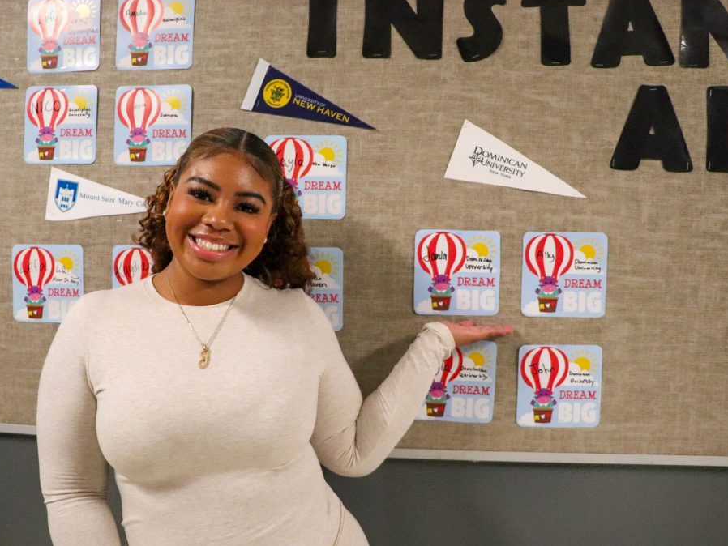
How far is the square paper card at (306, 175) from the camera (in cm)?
98.9
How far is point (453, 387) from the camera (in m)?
1.00
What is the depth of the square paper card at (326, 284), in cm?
100.5
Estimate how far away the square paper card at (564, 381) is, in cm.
99.0
